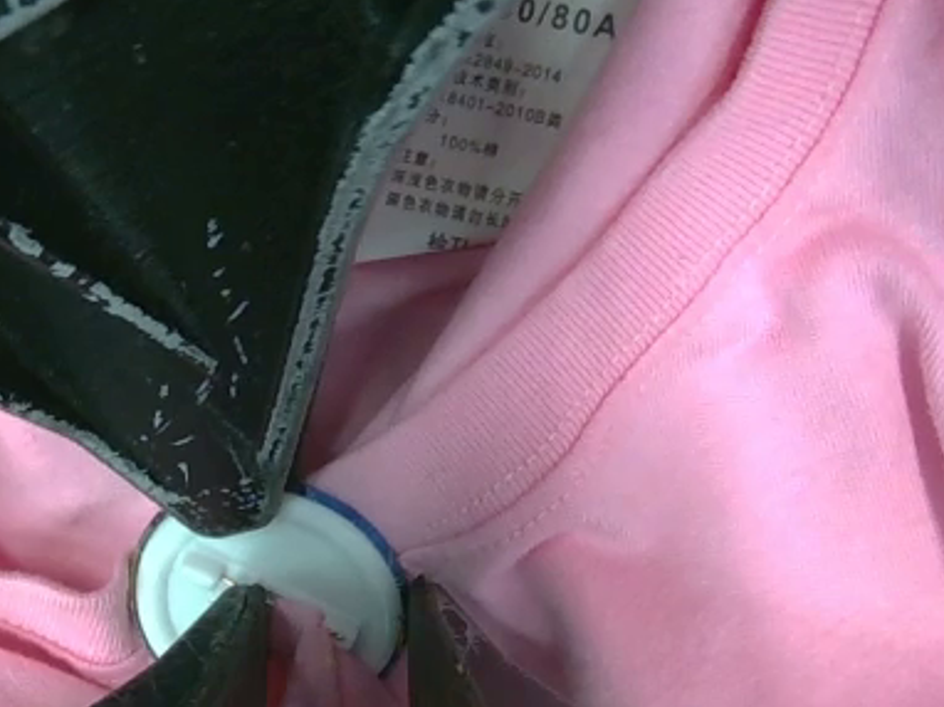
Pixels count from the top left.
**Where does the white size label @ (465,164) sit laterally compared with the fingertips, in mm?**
17 millimetres to the right

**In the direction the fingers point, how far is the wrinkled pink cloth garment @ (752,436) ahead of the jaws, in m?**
0.009 metres

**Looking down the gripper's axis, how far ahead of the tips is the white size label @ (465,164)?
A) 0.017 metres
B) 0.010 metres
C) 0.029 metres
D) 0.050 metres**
C

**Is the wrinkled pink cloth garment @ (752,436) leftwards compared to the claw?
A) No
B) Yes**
A

